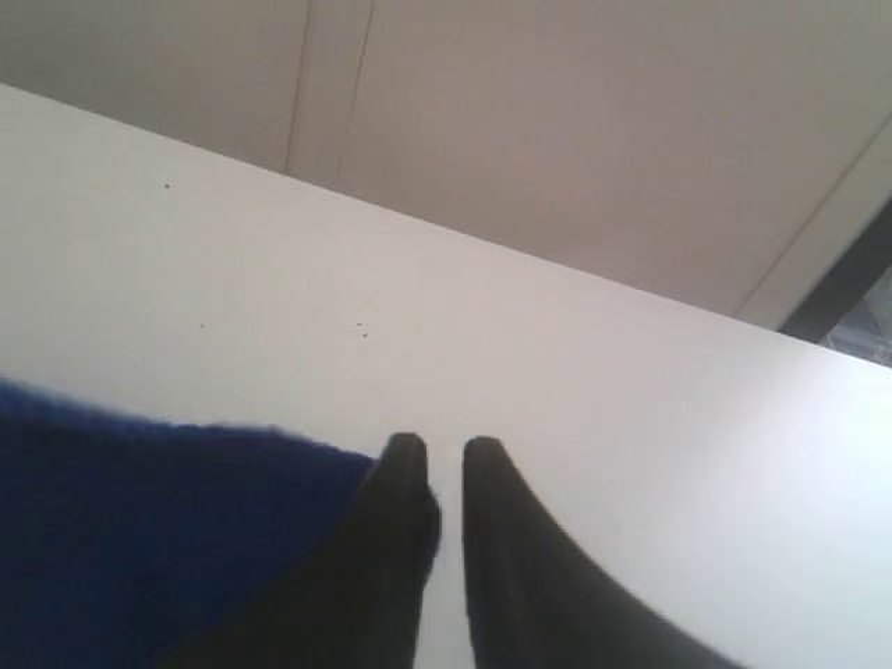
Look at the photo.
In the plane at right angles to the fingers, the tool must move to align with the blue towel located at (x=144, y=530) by 86 mm to the left and 60 mm down.
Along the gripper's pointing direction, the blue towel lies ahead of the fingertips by 66 mm.
